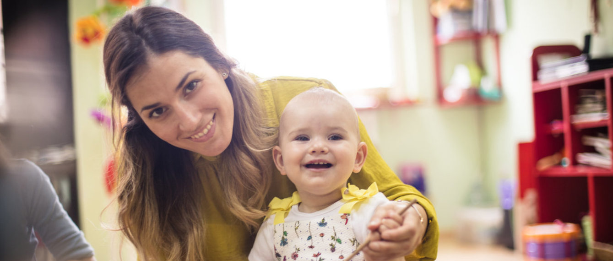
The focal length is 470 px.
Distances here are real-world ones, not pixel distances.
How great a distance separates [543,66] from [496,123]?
38.2 inches

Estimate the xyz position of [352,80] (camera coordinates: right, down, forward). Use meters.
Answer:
(0.31, -0.33, 3.12)

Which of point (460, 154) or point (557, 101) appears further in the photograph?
point (460, 154)

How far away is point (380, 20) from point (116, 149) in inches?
111

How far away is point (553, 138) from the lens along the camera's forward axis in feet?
8.57

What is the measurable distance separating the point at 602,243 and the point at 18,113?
2324mm

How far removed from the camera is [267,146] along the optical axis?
2.79 ft

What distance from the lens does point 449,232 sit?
3.26 m

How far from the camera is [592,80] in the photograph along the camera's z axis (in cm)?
213

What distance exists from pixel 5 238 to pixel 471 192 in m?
3.17

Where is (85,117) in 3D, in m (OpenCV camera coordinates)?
(-0.57, -0.03, 1.20)

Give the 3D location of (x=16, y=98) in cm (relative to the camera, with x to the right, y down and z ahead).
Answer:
(-46, -5, 73)

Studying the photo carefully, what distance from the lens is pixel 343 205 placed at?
75 centimetres

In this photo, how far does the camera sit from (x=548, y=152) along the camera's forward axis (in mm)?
2609

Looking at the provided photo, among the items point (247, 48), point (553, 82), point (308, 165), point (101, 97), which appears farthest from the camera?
point (247, 48)

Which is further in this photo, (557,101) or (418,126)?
(418,126)

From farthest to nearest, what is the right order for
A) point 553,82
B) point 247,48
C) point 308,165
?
point 247,48 > point 553,82 > point 308,165

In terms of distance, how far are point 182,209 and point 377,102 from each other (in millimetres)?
2587

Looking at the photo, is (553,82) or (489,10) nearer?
(553,82)

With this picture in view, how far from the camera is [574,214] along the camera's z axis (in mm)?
2588

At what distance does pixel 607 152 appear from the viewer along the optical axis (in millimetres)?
2160

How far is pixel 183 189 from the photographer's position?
895mm

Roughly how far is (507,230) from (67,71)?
2910 mm
